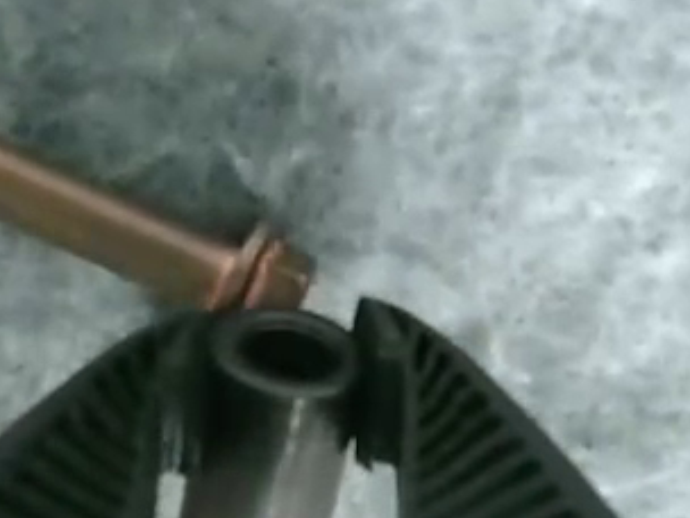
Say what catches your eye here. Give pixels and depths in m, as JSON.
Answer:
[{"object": "loose bolt", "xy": [14, 178], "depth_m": 0.130}, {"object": "sleeve", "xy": [255, 489], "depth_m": 0.116}]

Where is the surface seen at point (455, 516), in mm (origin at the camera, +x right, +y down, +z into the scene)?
(10, 23, 95)

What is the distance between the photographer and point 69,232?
13.0cm

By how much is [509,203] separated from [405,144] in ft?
0.051

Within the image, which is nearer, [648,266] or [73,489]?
[73,489]

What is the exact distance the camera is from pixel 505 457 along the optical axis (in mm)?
102

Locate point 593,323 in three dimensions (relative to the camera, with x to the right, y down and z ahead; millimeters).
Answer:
(32, 8, 135)

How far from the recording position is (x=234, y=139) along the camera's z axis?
0.431 feet

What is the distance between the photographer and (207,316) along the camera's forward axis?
0.123m

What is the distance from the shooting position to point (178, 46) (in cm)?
12.9

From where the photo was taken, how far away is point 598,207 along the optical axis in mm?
131

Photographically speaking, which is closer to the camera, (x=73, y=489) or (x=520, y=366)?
(x=73, y=489)

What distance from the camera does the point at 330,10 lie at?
127 millimetres

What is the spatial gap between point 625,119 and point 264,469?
6.1cm

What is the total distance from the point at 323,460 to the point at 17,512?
0.036 metres

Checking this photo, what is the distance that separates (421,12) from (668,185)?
0.038m

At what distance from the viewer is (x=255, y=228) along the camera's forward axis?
133 mm

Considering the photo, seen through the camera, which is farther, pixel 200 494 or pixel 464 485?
pixel 200 494
